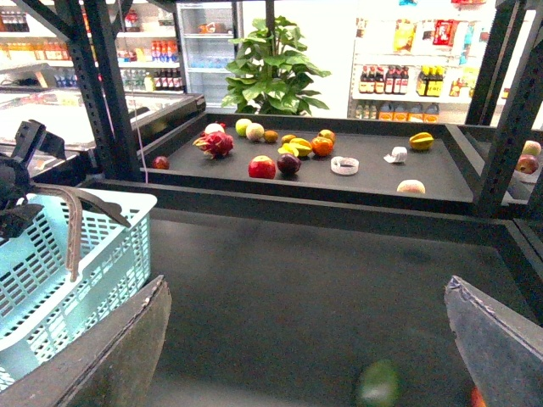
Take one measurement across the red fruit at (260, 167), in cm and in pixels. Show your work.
Actual span ≈ 8.9 cm
Edge pixels: (249, 167), (275, 167)
Span in the image = 275 - 249 = 26 px
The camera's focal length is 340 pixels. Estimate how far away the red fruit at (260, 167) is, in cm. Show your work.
Depth = focal length · actual span / span in the image = 340 · 8.9 / 26 = 116.4 cm
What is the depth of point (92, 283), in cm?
50.4
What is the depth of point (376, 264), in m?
0.777
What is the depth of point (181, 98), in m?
1.571
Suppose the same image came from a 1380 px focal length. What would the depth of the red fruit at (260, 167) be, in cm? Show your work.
Depth = focal length · actual span / span in the image = 1380 · 8.9 / 26 = 472.4 cm
